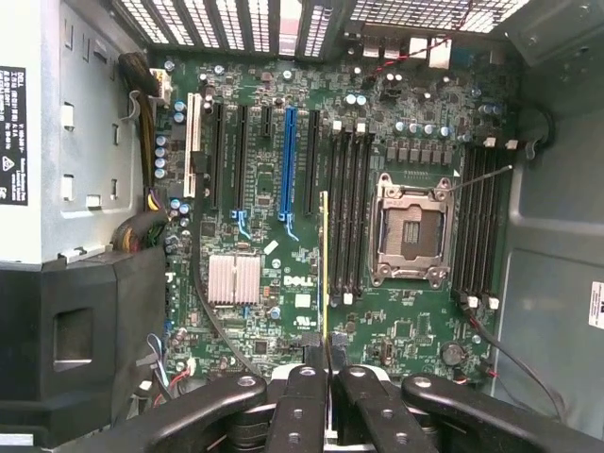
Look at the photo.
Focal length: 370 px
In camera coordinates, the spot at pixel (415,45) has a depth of 0.298 metres.
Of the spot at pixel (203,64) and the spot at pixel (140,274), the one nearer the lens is the spot at pixel (140,274).
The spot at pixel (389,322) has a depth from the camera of 0.348 metres.
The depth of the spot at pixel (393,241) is 0.337 metres.
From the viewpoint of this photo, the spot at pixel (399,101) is 0.329 metres away.
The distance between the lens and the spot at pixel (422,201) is 0.333 metres.
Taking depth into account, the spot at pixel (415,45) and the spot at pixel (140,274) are 0.273 metres apart.
